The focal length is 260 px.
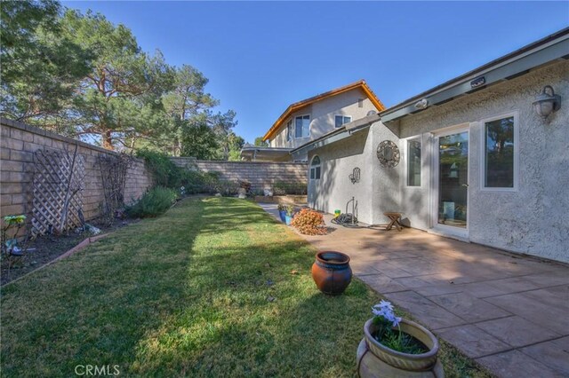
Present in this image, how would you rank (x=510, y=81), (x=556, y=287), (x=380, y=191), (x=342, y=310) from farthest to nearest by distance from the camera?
(x=380, y=191) > (x=510, y=81) > (x=556, y=287) > (x=342, y=310)

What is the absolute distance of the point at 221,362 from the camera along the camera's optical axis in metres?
1.89

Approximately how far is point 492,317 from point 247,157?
20966 millimetres

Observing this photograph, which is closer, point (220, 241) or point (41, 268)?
point (41, 268)

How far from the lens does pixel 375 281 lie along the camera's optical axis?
136 inches

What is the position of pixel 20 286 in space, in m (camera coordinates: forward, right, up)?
(2.97, -2.99, -1.10)

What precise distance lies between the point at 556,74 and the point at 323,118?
1570 centimetres

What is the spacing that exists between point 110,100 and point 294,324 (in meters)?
20.5

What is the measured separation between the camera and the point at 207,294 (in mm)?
2973

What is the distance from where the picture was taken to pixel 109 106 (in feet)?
57.3

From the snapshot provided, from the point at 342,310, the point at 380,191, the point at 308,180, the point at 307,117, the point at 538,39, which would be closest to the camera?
the point at 342,310

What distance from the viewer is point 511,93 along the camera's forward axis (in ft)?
15.3

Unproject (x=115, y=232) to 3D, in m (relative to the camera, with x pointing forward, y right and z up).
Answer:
(5.95, -3.83, -0.97)

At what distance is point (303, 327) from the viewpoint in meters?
2.35

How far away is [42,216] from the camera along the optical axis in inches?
194

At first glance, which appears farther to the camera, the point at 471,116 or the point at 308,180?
the point at 308,180

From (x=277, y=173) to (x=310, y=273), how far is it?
14.1 m

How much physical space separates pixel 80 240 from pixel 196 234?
6.91 feet

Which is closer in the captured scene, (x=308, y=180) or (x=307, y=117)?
(x=308, y=180)

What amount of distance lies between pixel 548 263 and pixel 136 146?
2926 cm

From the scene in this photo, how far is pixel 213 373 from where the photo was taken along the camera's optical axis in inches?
70.7

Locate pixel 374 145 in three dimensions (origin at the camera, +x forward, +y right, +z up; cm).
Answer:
(733, 251, 123)

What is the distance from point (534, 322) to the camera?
7.97 ft
